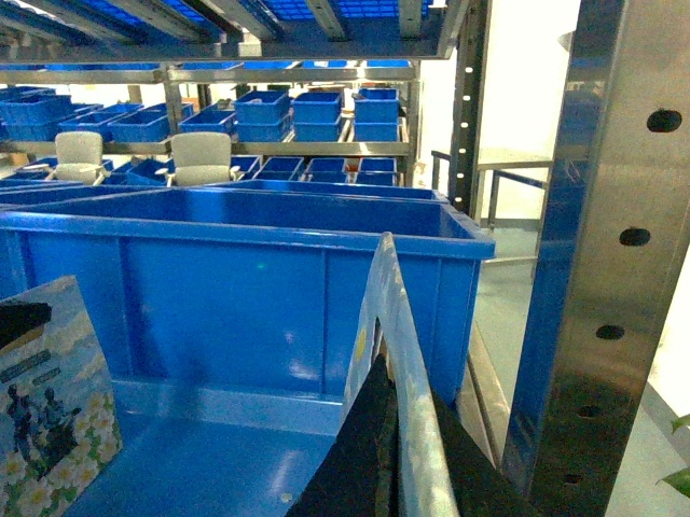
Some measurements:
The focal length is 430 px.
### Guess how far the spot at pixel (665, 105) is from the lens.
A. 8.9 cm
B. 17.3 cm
B. 17.3 cm

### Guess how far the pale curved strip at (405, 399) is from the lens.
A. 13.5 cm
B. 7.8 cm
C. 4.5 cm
B. 7.8 cm

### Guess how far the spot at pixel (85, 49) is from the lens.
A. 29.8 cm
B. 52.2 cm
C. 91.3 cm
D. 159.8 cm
C. 91.3 cm

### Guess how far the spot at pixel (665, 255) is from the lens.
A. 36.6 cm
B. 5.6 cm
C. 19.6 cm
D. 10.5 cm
C. 19.6 cm

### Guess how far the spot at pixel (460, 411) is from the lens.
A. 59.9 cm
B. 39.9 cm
B. 39.9 cm

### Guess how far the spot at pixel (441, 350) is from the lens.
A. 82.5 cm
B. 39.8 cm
B. 39.8 cm

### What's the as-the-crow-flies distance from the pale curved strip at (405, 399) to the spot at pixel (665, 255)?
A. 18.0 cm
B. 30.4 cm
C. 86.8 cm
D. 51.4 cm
A. 18.0 cm

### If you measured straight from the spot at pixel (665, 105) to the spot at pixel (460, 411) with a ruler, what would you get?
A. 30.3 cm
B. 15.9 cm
A. 30.3 cm

